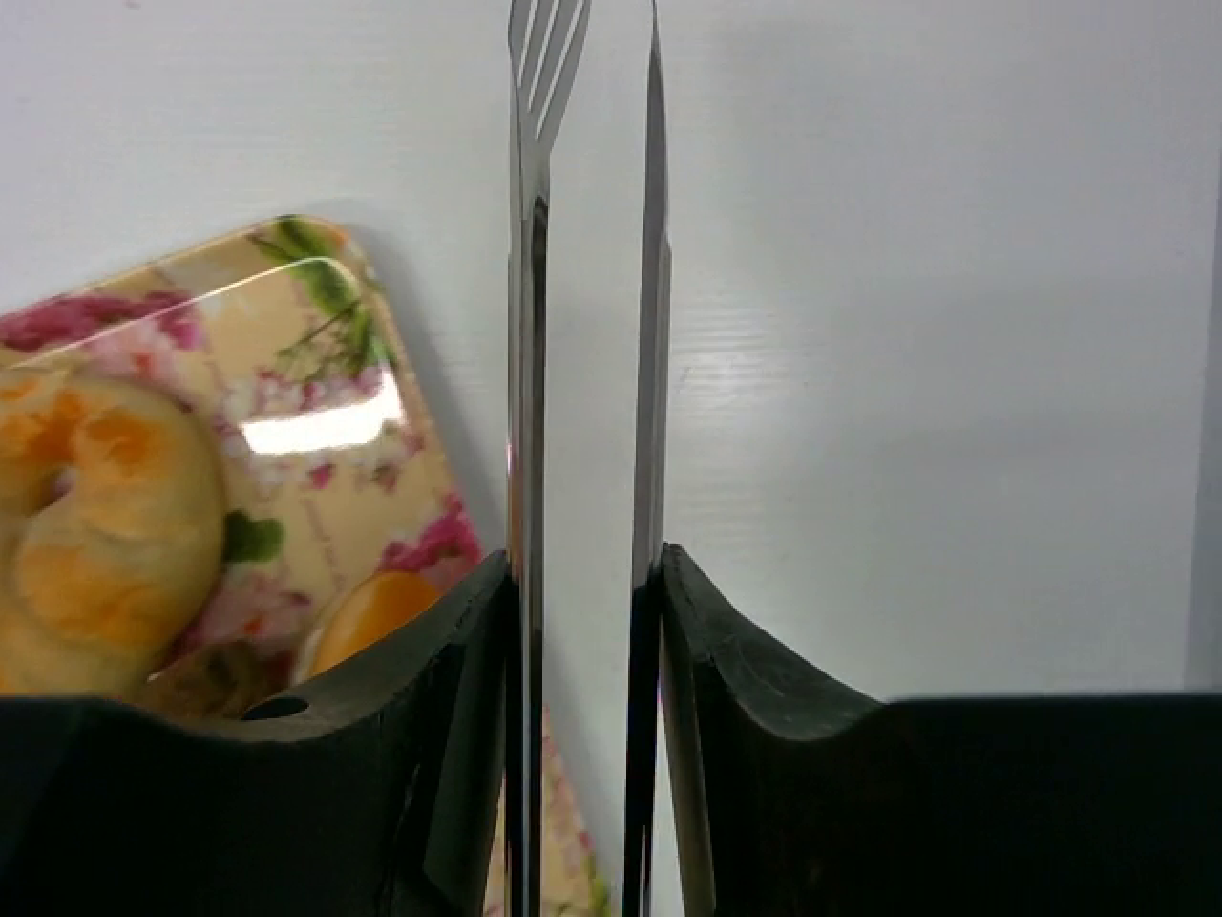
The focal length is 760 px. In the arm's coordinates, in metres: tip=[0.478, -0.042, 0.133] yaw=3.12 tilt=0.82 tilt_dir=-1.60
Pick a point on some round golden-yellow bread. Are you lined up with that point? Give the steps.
Round golden-yellow bread: pixel (111, 491)
Where the gripper would land if lowered straight down: (597, 503)
Error right in the image: about -0.144 m
Error up in the image: about 0.008 m
Image right, in the arm's axes = (cos(yaw), sin(yaw)) = (cos(3.12), sin(3.12)) = (-1.000, 0.022)
Image up, in the arm's axes = (-sin(yaw), cos(yaw)) = (-0.022, -1.000)
Move = error right * image right + error up * image up = -0.144 * (-1.000, 0.022) + 0.008 * (-0.022, -1.000) = (0.144, -0.011) m
Goal = tip + move = (0.478, -0.042) + (0.144, -0.011) = (0.622, -0.053) m
Distance to move = sqrt(0.144^2 + (-0.011)^2) = 0.144 m
Lined up (within 0.02 m)? 0.144 >= 0.02, so no
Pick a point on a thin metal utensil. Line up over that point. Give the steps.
Thin metal utensil: pixel (545, 27)
Where the gripper would land if lowered straight down: (597, 503)
Error right in the image: about -0.014 m
Error up in the image: about 0.155 m
Image right, in the arm's axes = (cos(yaw), sin(yaw)) = (cos(3.12), sin(3.12)) = (-1.000, 0.022)
Image up, in the arm's axes = (-sin(yaw), cos(yaw)) = (-0.022, -1.000)
Move = error right * image right + error up * image up = -0.014 * (-1.000, 0.022) + 0.155 * (-0.022, -1.000) = (0.011, -0.155) m
Goal = tip + move = (0.478, -0.042) + (0.011, -0.155) = (0.489, -0.197) m
Distance to move = sqrt(0.011^2 + (-0.155)^2) = 0.155 m
Lined up before the move (within 0.02 m)? 0.155 >= 0.02, so no
